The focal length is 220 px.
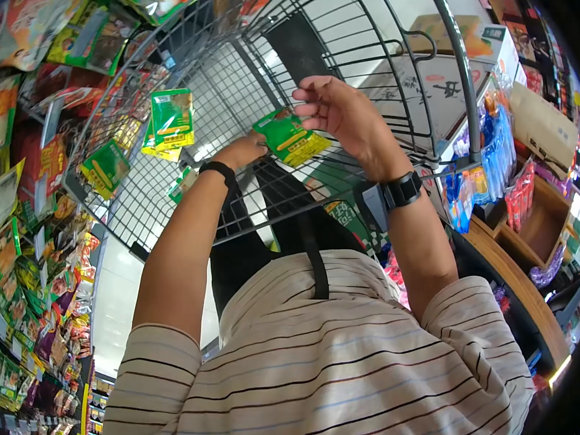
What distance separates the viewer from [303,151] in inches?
23.46

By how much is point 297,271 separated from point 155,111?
1.826 feet

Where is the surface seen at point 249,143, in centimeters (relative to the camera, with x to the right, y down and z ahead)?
(-8.4, -15.8, 44.8)

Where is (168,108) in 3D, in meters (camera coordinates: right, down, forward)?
(-0.334, -0.312, 0.507)

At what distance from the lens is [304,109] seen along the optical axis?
0.905 feet

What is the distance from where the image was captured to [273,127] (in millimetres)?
631

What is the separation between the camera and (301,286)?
0.325m

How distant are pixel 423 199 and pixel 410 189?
2.9 cm

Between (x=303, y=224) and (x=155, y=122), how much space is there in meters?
0.492

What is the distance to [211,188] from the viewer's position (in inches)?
12.77

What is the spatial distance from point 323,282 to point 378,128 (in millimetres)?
229

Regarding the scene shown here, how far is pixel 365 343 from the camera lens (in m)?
0.162

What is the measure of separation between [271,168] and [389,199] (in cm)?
40.3

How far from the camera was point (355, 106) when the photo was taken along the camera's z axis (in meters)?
0.243

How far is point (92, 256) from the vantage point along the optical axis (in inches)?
37.58

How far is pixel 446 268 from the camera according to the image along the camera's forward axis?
0.832 ft

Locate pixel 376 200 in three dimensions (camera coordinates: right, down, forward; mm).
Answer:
(108, -20, 264)
